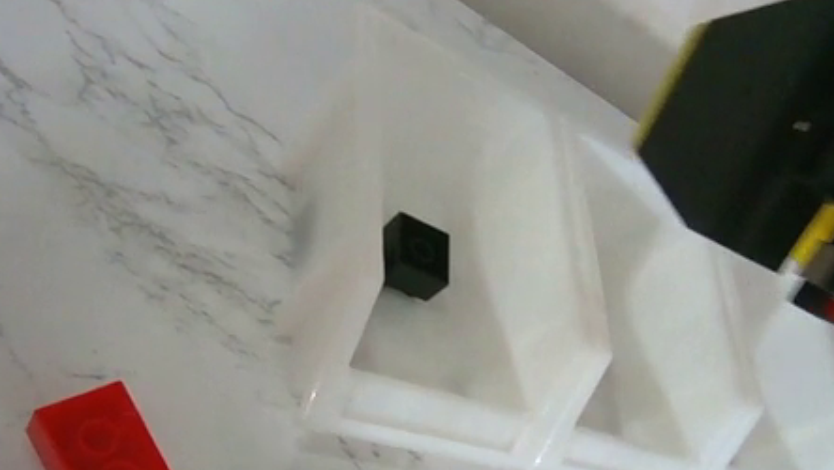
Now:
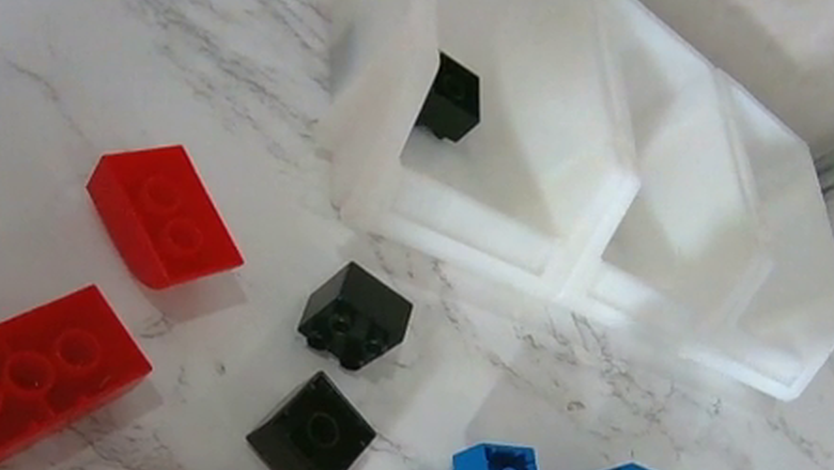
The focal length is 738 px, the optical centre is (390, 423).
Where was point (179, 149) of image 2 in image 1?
[118, 385]
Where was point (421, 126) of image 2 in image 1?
[390, 292]
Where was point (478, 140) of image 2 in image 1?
[451, 294]
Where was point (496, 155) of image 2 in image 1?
[469, 312]
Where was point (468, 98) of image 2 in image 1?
[437, 259]
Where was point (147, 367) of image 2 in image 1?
out of view
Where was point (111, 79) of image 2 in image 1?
[58, 300]
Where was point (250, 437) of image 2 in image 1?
out of view
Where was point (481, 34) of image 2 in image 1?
[454, 181]
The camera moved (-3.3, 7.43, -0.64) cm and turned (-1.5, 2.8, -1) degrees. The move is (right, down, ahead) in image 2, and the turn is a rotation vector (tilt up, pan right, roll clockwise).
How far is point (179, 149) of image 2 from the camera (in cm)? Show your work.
Same point in image 1: (118, 385)
Lens distortion: small
Corrected for the turn = (118, 385) rotated by (1.5, -2.8, 1) degrees = (77, 359)
Disparity in y = 359 - 149 = 210 px
Pixels from centre = 359 - 423 = -64 px
Depth = (focal length * move down - pixels from centre * move ahead) / disparity = (738 * 7.43 - (-64) * (-0.64)) / 210 = (5483.34 - 40.96) / 210 = 5442.38 / 210 = 25.9 cm
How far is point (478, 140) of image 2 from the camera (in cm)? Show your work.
Same point in image 1: (451, 294)
Lens distortion: small
Corrected for the turn = (451, 294) rotated by (1.5, -2.8, 1) degrees = (417, 275)
Disparity in y = 275 - 140 = 135 px
Pixels from centre = 275 - 423 = -148 px
Depth = (focal length * move down - pixels from centre * move ahead) / disparity = (738 * 7.43 - (-148) * (-0.64)) / 135 = (5483.34 - 94.72) / 135 = 5388.62 / 135 = 39.9 cm
